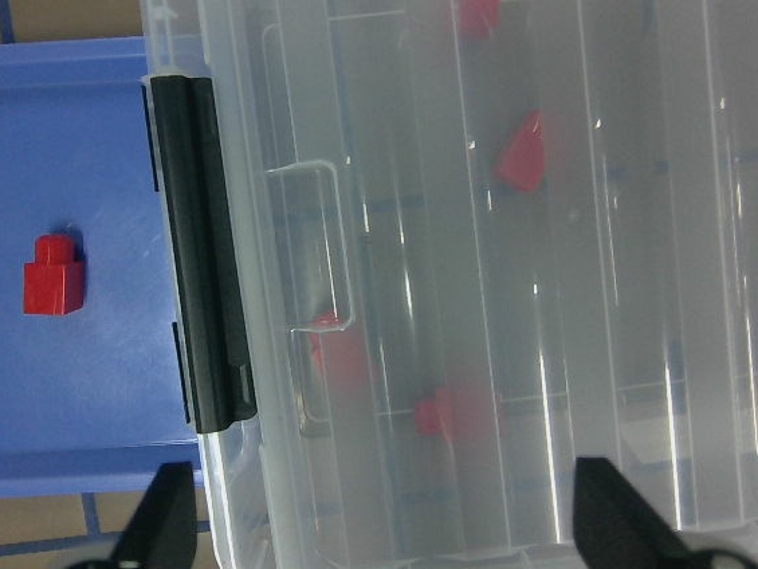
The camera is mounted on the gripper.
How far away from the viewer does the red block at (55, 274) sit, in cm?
45
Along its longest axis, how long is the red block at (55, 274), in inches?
2
